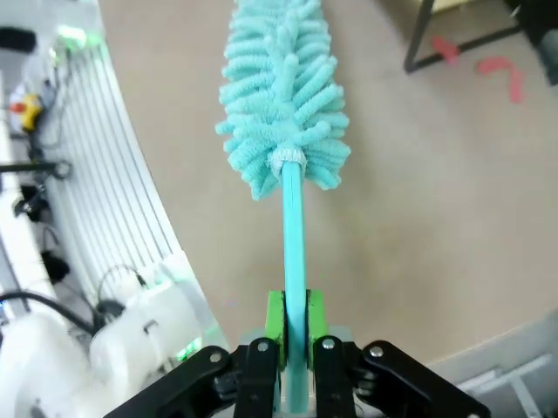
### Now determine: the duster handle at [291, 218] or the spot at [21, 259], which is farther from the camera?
It would be the spot at [21, 259].

